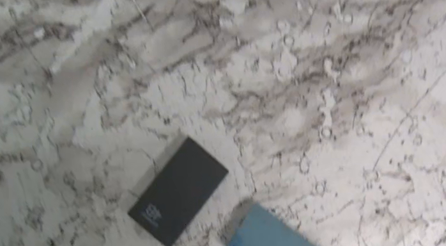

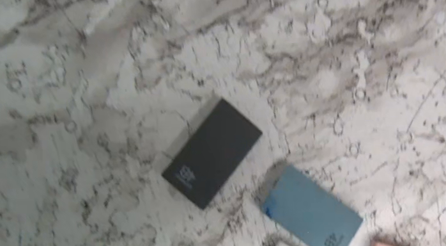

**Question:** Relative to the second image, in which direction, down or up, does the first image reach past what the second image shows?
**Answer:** Up

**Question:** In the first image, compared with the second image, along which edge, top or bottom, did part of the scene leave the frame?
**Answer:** Bottom

